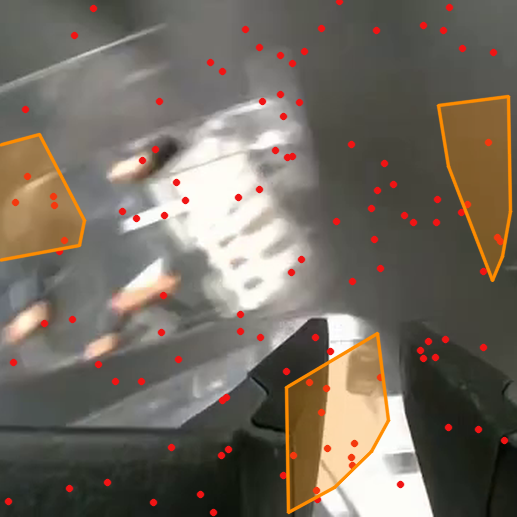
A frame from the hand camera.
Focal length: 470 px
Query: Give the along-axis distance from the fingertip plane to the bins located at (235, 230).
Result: 20.5 cm.
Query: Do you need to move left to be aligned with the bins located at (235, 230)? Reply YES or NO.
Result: YES.
